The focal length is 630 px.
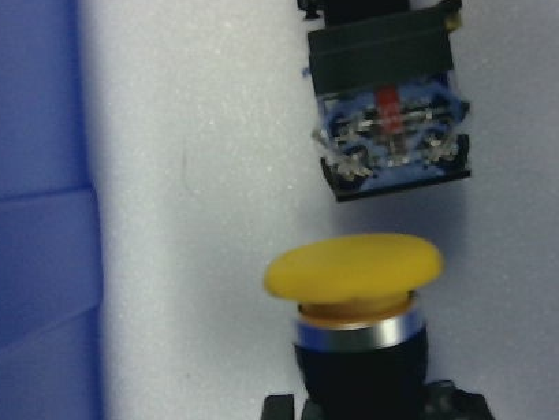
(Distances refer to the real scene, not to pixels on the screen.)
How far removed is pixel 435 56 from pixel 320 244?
5.2 cm

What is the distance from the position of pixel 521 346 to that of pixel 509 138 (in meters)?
0.06

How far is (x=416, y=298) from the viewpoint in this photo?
5.38 inches

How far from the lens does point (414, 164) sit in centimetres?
14.5

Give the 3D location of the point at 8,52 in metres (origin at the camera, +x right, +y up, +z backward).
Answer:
(-0.060, 0.035, -0.147)

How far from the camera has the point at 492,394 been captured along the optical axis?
176 mm

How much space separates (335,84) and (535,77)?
0.06m

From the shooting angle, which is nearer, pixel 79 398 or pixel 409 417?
pixel 409 417

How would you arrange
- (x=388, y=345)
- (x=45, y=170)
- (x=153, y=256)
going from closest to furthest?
(x=388, y=345)
(x=45, y=170)
(x=153, y=256)

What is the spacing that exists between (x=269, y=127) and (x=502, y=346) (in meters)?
0.09

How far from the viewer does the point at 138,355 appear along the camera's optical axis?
18.5 centimetres

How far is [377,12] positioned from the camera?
0.473ft

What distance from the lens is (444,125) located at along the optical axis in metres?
0.14

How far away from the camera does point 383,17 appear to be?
14.1cm

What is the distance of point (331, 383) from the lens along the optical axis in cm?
13.2

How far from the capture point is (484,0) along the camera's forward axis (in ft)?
0.55

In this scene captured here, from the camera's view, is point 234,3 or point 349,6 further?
point 234,3

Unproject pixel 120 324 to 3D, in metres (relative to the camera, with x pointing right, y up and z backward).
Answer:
(-0.045, -0.033, -0.185)

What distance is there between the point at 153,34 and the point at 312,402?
0.346 feet

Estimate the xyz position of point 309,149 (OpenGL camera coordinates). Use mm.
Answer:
(8, 17, -175)

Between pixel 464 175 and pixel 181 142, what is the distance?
0.257 feet

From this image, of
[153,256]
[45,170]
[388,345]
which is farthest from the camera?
[153,256]
